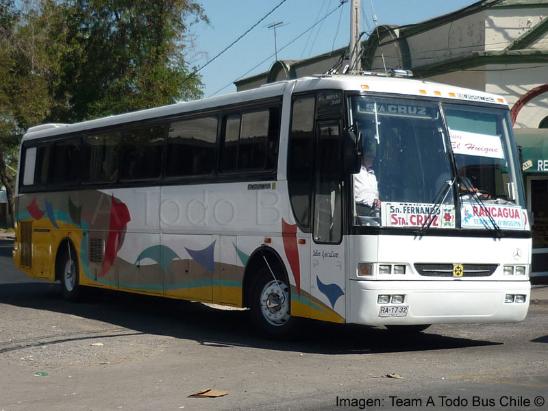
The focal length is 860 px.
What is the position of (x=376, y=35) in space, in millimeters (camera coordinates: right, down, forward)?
(2977, -4929, 24953)

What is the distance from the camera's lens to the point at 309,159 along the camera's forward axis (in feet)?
35.1

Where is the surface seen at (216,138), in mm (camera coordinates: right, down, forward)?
(-840, -979, 12453)

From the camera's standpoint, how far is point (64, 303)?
16.8 meters

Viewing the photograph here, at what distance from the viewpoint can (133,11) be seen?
33188 mm

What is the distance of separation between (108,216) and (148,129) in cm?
196

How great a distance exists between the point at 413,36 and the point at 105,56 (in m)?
14.5

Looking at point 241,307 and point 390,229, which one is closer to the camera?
point 390,229

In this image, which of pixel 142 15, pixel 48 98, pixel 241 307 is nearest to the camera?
pixel 241 307

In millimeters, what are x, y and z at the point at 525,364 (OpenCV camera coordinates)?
(2740, 1726, 9344)

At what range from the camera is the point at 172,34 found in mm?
33375

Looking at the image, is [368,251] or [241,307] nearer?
[368,251]

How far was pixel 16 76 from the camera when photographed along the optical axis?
4112 cm

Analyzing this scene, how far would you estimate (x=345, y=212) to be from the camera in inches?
397

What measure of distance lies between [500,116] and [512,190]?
103cm

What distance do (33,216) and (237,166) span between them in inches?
298

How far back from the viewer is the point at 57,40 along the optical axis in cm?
3672

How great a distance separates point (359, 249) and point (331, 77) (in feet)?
7.37

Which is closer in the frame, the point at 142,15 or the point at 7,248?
the point at 142,15

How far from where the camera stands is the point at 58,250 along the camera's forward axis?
1712 cm

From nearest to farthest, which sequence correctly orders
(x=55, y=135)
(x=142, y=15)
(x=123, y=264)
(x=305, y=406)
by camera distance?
1. (x=305, y=406)
2. (x=123, y=264)
3. (x=55, y=135)
4. (x=142, y=15)

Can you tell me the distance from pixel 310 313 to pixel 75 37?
2681cm

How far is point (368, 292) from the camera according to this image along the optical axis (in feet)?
32.5
